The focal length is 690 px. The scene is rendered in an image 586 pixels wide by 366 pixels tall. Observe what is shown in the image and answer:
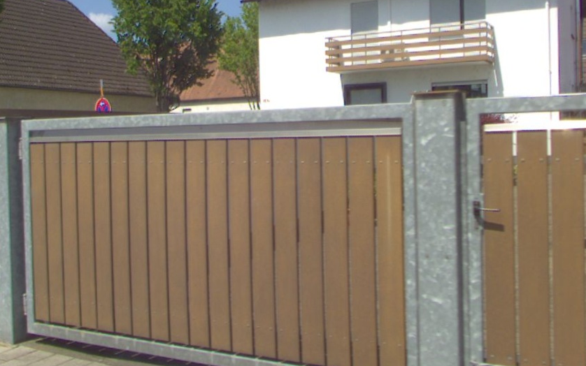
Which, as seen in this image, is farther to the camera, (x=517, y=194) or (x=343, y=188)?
(x=343, y=188)

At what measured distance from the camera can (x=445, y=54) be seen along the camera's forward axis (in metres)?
21.0

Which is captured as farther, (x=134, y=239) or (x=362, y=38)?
(x=362, y=38)

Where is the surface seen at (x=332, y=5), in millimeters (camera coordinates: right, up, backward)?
(1345, 5929, -23765)

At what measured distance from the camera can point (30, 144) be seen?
4.87 metres

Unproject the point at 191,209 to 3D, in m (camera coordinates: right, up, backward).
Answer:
(-0.63, -0.16, -4.24)

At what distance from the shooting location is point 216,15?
33.2 meters

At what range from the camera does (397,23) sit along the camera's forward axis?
74.9ft

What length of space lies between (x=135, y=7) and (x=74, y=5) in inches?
262

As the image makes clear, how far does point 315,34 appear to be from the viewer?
79.1 ft

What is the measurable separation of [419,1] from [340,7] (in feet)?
8.97

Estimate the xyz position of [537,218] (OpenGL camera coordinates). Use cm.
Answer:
(116, -16, -337)

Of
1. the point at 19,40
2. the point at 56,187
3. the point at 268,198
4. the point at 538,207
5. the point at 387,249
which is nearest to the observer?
the point at 538,207

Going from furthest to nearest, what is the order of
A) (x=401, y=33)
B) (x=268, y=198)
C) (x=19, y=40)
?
(x=19, y=40), (x=401, y=33), (x=268, y=198)

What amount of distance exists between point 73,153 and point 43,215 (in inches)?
20.0

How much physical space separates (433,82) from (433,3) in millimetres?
2462

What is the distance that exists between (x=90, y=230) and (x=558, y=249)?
296 cm

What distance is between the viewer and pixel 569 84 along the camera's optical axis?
2390cm

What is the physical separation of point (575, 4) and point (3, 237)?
1026 inches

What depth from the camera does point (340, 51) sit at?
22393 mm

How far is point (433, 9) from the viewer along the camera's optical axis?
2238 centimetres

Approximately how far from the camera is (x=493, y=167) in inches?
135

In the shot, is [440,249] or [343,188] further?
[343,188]
